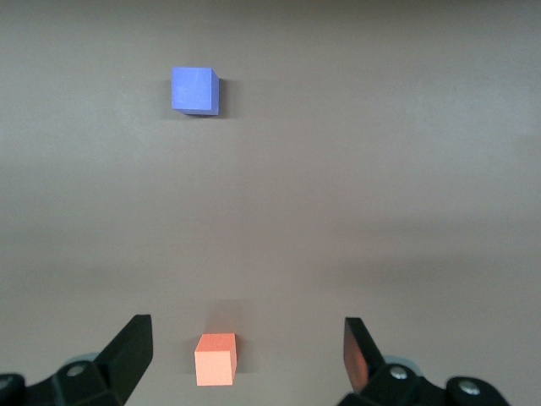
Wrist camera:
### The orange block at (x=216, y=348) — how far ahead of the fingertips along the approach axis? Answer in cm. Answer in JSON.
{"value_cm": 37.2}

### The blue block at (x=194, y=85) - right of the hand or not? Answer in JSON.
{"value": false}

### How far should the end effector advance along its axis to be level with the blue block at (x=194, y=85)? Answer in cm. Answer in JSON.
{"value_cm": 34.4}

